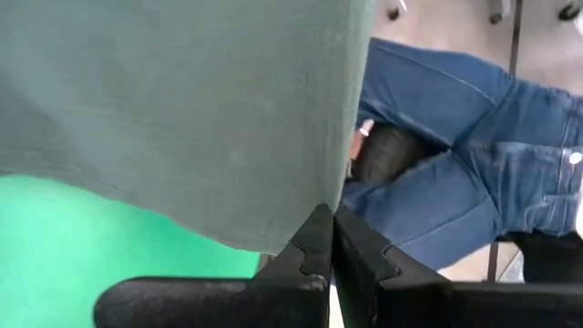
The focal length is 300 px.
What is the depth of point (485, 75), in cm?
62.7
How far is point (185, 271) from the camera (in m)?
0.284
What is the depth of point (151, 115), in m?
0.245
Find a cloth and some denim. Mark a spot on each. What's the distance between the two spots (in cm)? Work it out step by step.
Cloth: pixel (178, 100), depth ≈ 24.2 cm
Denim: pixel (496, 186), depth ≈ 56.6 cm
Gap in the image plane ≈ 49.6 cm
Depth gap = 56.6 - 24.2 = 32.4 cm
Distance = sqrt(gap in the image plane^2 + depth gap^2) = sqrt(49.6^2 + 32.4^2) = 59.2 cm
